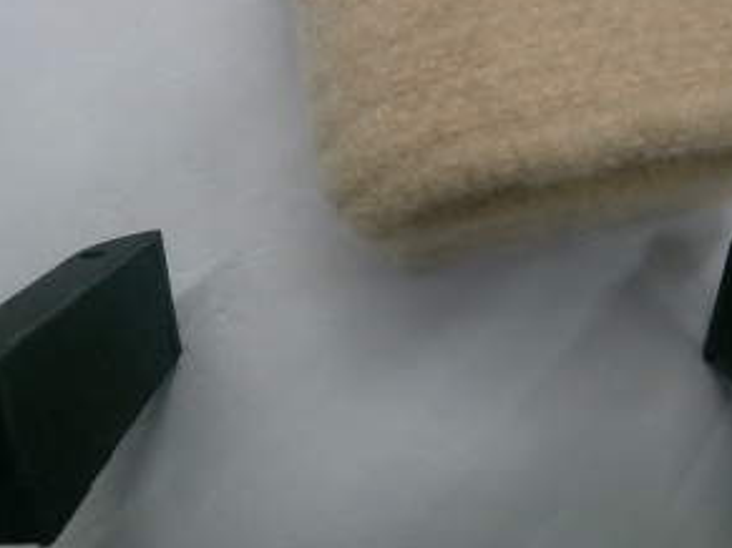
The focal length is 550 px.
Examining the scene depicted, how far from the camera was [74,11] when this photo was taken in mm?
132

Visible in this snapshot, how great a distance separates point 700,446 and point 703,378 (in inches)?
0.47

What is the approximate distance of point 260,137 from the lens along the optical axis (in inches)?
4.57

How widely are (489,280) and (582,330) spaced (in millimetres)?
19

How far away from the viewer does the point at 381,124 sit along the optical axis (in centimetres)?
7.4

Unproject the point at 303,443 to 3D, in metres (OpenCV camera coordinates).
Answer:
(-0.010, 0.028, 0.092)

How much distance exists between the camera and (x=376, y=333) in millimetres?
99

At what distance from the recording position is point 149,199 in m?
0.111

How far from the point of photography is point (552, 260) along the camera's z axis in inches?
4.04

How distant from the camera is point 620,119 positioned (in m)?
0.065

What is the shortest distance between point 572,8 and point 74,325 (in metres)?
0.075

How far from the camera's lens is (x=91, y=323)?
69mm

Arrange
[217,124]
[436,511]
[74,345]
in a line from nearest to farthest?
[74,345] → [436,511] → [217,124]

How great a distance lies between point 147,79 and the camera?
0.404ft

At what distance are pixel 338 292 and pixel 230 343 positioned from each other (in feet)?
0.069

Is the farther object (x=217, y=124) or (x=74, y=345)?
(x=217, y=124)

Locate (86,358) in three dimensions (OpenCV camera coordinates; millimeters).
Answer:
(-34, 10, 69)

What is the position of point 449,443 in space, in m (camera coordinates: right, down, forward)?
(0.014, 0.028, 0.091)

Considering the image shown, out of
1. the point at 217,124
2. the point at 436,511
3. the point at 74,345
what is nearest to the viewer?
the point at 74,345

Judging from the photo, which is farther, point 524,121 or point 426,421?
point 426,421

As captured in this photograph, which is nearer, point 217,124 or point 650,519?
point 650,519

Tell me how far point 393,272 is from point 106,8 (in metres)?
0.095

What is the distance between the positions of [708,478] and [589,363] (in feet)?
0.086
